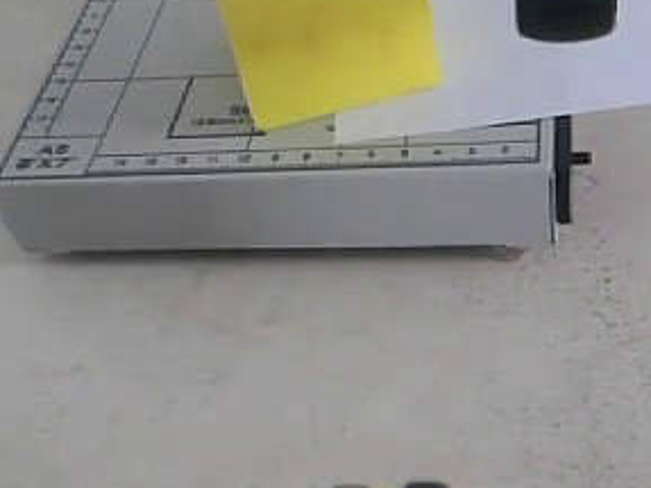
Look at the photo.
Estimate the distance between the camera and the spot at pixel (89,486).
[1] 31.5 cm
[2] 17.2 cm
1

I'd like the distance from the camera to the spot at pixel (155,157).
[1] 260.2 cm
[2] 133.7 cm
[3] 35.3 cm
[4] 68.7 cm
3

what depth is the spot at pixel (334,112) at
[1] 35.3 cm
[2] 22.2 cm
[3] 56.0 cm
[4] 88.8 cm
1

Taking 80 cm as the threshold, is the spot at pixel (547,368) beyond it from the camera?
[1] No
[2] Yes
1

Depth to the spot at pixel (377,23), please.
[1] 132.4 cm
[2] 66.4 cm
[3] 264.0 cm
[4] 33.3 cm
4

